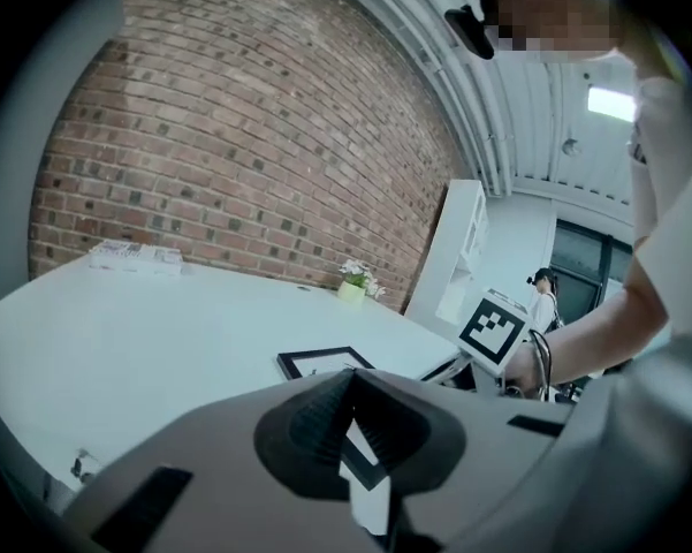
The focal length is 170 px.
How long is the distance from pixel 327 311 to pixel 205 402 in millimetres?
431

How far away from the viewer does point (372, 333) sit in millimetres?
485

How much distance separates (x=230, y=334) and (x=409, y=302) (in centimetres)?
152.1

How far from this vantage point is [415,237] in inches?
50.57

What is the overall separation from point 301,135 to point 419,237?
110.0 centimetres

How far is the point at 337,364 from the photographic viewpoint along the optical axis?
0.272 m

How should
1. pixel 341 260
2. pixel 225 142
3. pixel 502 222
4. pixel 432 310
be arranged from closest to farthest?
pixel 225 142
pixel 341 260
pixel 432 310
pixel 502 222

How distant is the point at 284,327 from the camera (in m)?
0.347

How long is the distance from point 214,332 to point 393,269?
114.3 centimetres

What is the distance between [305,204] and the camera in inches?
27.59

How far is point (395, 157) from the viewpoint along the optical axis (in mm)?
916

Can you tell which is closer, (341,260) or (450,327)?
(341,260)

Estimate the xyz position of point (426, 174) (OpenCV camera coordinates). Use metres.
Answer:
(0.609, -0.783, 1.154)

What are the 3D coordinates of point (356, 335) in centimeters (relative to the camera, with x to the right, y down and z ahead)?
(2.7, 15.4, 43.3)

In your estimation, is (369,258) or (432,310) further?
(432,310)

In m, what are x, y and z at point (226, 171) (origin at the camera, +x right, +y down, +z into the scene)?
(-0.410, -0.366, 0.480)

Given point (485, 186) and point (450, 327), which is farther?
point (485, 186)

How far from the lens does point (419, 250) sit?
1381 millimetres

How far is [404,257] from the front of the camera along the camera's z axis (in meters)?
1.276

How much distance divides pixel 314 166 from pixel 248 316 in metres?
0.650

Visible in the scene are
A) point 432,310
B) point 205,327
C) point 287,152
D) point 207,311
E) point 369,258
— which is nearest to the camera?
point 205,327

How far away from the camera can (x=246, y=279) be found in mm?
565

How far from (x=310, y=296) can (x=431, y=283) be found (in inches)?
40.85
